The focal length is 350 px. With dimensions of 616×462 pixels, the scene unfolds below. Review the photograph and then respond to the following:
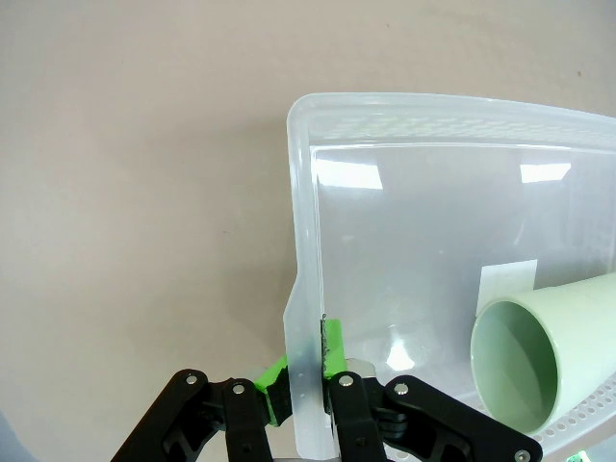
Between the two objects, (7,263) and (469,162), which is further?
(7,263)

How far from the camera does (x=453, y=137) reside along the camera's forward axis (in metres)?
0.181

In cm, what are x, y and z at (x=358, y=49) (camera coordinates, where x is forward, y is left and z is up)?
(19.5, -3.2, 11.6)

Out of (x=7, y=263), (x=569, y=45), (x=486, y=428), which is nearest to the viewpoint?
(x=486, y=428)

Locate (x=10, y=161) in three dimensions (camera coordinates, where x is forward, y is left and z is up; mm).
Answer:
(221, 262, 66)

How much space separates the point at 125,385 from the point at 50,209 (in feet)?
0.544

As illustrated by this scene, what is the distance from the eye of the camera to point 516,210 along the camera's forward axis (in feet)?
0.631

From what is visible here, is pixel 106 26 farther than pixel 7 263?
No

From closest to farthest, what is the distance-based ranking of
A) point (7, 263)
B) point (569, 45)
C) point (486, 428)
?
point (486, 428)
point (569, 45)
point (7, 263)

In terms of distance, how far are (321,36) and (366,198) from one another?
10.7cm

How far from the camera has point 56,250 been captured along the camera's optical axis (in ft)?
0.780

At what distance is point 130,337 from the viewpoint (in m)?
0.251

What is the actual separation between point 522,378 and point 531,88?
0.193 meters

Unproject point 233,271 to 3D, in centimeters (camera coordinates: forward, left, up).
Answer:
(23.3, 5.1, -2.4)

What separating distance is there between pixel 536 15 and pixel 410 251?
20.2 cm

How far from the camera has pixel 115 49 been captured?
199mm

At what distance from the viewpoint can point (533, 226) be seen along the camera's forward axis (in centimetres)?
19.4

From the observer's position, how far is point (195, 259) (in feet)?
0.763

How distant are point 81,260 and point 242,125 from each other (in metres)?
0.168

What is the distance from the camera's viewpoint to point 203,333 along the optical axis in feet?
0.806

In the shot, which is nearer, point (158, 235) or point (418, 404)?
point (418, 404)

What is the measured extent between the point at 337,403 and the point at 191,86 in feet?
0.663

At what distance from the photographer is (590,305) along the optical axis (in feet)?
0.476
